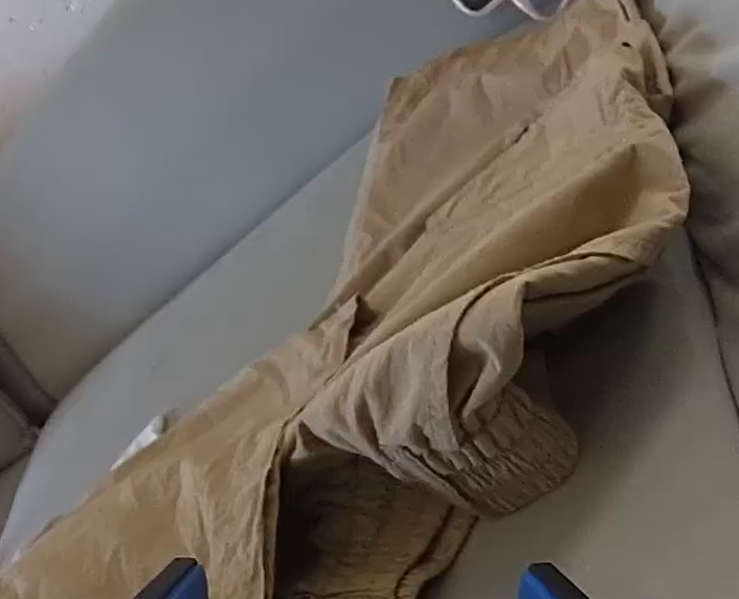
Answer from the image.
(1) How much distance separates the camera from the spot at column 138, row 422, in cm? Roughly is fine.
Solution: approximately 66 cm
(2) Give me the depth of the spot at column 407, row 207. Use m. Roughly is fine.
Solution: approximately 0.51 m
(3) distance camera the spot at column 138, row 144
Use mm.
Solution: approximately 771 mm
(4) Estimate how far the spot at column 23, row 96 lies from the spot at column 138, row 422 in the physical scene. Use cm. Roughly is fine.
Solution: approximately 50 cm
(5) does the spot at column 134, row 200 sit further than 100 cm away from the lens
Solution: no
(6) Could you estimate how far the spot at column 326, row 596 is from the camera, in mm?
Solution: approximately 285 mm
